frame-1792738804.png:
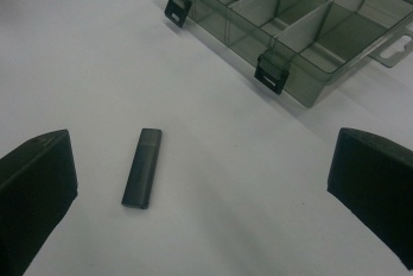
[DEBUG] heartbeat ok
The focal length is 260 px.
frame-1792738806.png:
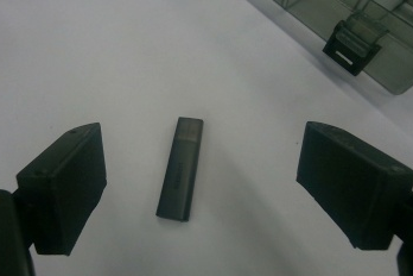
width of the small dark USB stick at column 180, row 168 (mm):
16
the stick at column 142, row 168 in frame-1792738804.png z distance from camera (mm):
184
